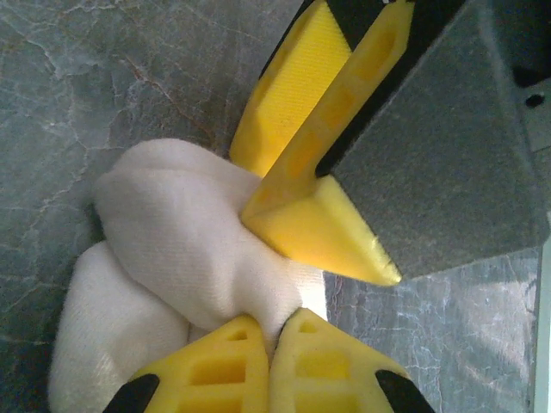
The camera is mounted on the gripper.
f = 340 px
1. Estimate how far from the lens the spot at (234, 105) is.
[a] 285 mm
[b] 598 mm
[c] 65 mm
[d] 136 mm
[d] 136 mm
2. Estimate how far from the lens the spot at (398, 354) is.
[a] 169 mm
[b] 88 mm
[a] 169 mm
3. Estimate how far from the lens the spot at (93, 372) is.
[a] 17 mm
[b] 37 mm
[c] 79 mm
[c] 79 mm
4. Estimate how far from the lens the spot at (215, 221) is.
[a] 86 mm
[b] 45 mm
[a] 86 mm
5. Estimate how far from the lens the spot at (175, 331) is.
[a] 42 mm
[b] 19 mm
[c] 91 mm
[c] 91 mm
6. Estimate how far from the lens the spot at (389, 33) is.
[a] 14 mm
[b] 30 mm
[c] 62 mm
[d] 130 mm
[c] 62 mm
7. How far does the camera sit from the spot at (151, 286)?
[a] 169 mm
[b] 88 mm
[b] 88 mm
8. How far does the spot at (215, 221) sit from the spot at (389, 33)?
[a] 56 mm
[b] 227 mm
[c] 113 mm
[a] 56 mm
